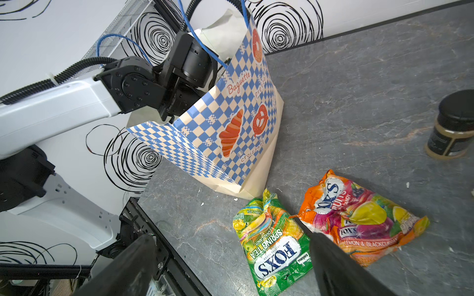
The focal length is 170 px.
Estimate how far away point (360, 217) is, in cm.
23.0
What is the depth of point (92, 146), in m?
0.634
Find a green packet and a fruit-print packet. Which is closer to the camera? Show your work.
Green packet: pixel (274, 239), depth: about 30.1 cm
Fruit-print packet: pixel (364, 222), depth: about 22.6 cm
Compare the depths: 22.6 < 30.1
Closer: fruit-print packet
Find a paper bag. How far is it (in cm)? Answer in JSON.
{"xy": [219, 141], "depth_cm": 24.2}
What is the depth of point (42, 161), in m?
0.295
